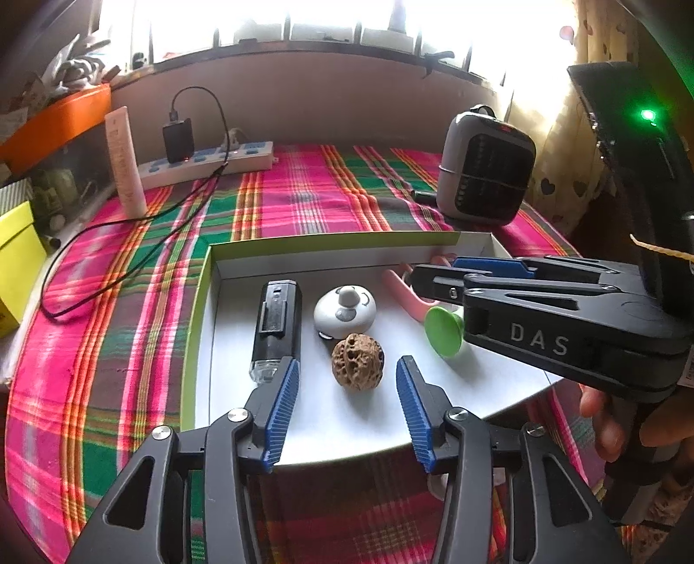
How wide is the brown wrinkly ball where the fingers would close on it? Use a full sentence.
The breadth of the brown wrinkly ball is about 2.7 centimeters.
Which is closer to the camera if you compare the power strip and the brown wrinkly ball? Use a full sentence.
Between the power strip and the brown wrinkly ball, the one closer to the camera is the brown wrinkly ball.
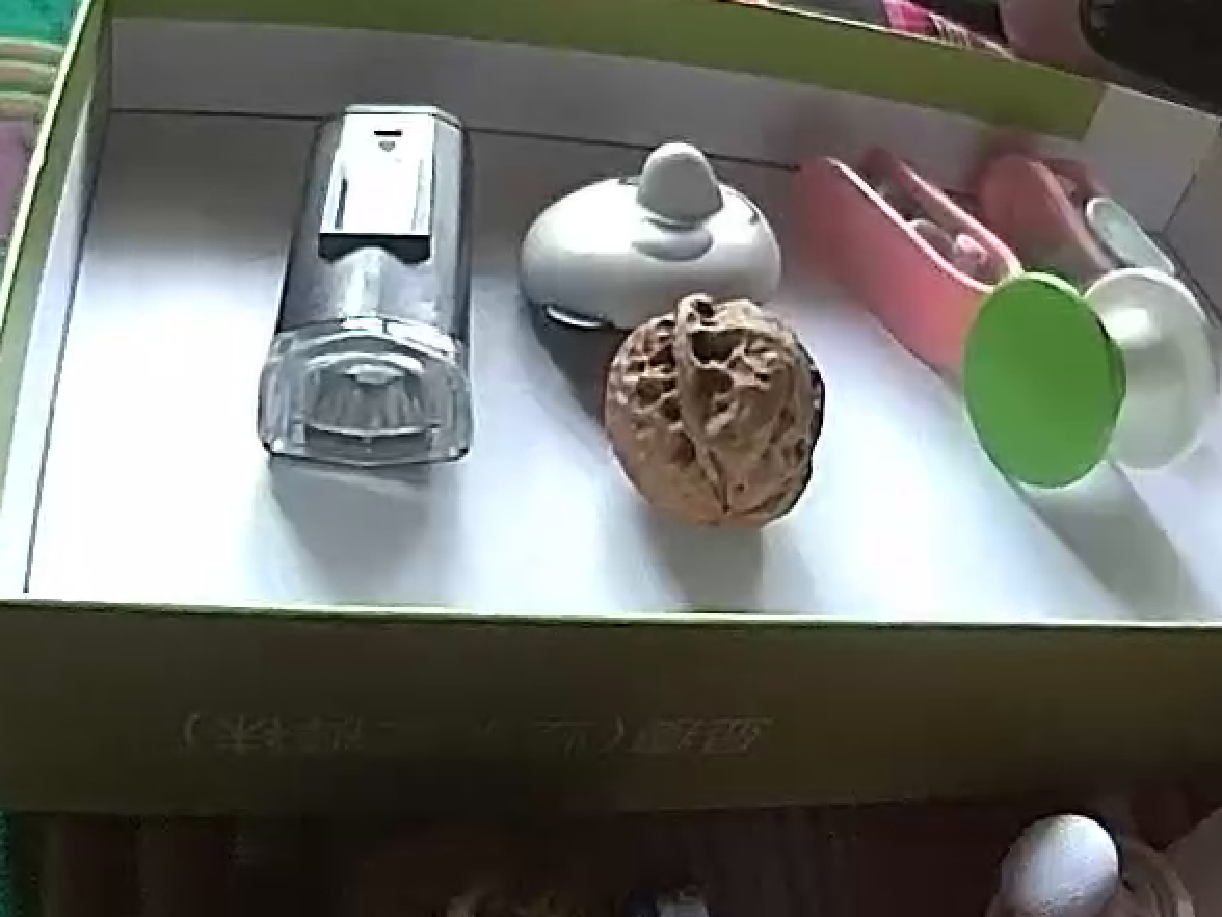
How wide is the walnut at (709, 402) where the fingers would close on it? Tell me briefly.
The breadth of the walnut at (709, 402) is about 2.8 centimeters.
Which is closer to the camera if you compare the green box and the walnut at (709, 402)? Use a full sentence.
Between the green box and the walnut at (709, 402), the one closer to the camera is the green box.
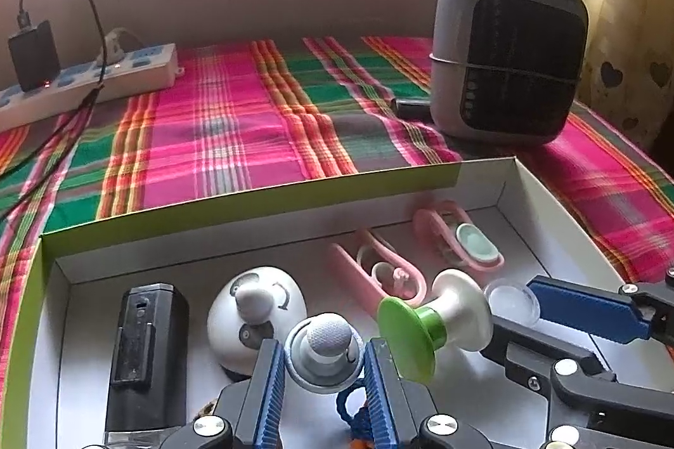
How wide is the round grey knobbed gadget at (324, 347) where the fingers would close on it? Use a full sentence.
The breadth of the round grey knobbed gadget at (324, 347) is about 2.3 centimeters.
Which is closer to the camera if you compare the round grey knobbed gadget at (324, 347) and the power strip? Use a full sentence.
Between the round grey knobbed gadget at (324, 347) and the power strip, the one closer to the camera is the round grey knobbed gadget.
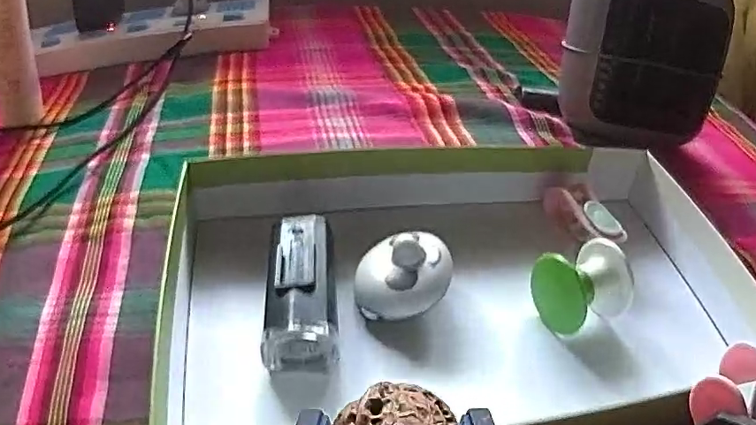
How wide is the white rounded gadget at (405, 274) where the fingers would close on it? Use a full sentence.
The breadth of the white rounded gadget at (405, 274) is about 3.8 centimeters.
Which is closer to the camera if you compare the white rounded gadget at (405, 274) and the white power strip? Use a full sentence.
Between the white rounded gadget at (405, 274) and the white power strip, the one closer to the camera is the white rounded gadget.
